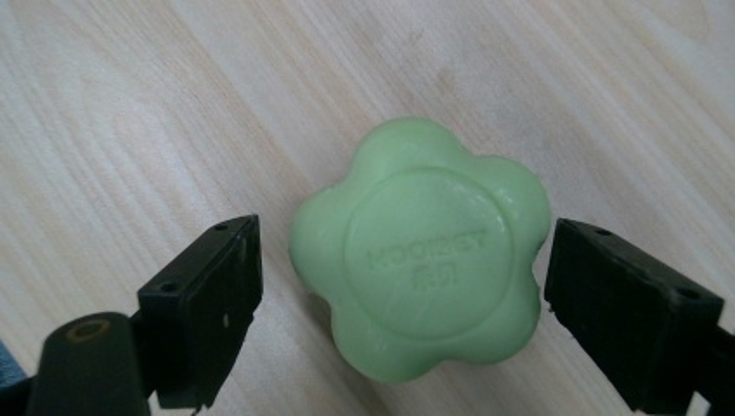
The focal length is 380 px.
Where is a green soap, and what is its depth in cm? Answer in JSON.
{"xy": [416, 238], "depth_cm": 8.5}
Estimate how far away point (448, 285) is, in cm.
8.5
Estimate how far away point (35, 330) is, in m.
0.119
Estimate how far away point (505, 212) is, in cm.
8.6
